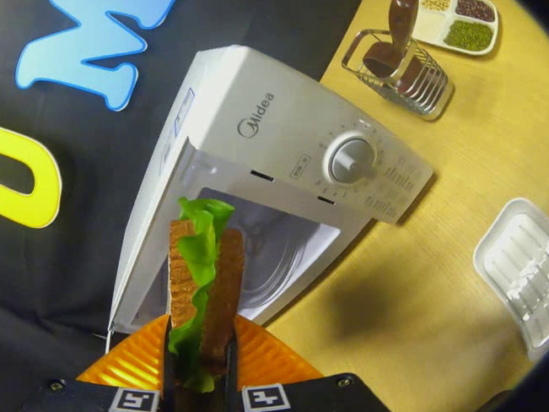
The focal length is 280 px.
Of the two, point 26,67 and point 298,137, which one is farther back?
Point 26,67

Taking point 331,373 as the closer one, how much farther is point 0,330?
Around 0.155 metres

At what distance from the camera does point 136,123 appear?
Around 0.456 metres

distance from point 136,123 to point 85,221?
Around 0.306 metres

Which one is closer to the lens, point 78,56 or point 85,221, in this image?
Point 78,56

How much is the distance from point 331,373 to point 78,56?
Around 0.731 metres

